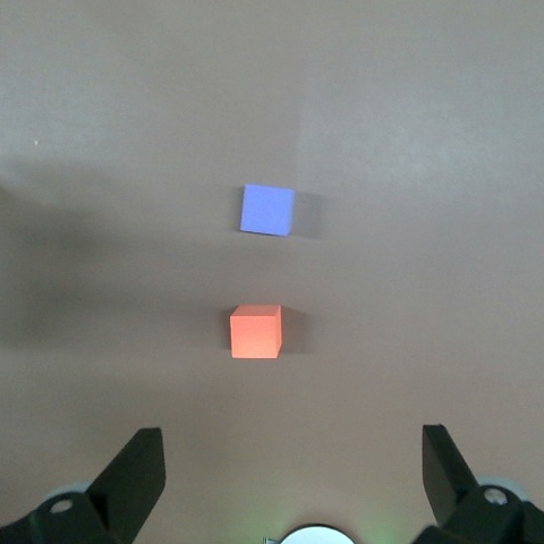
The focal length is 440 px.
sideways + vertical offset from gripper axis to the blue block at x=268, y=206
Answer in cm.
Left 5.5 centimeters, then up 9.9 centimeters.
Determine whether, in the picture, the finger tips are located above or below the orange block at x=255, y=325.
Below.
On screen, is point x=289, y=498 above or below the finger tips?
Below.
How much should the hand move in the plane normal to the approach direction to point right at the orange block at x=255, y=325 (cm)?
Left 7.6 centimeters, then down 6.1 centimeters.
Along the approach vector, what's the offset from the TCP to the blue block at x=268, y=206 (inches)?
About 16.4 inches.
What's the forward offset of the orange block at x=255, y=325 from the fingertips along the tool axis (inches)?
About 16.9 inches.
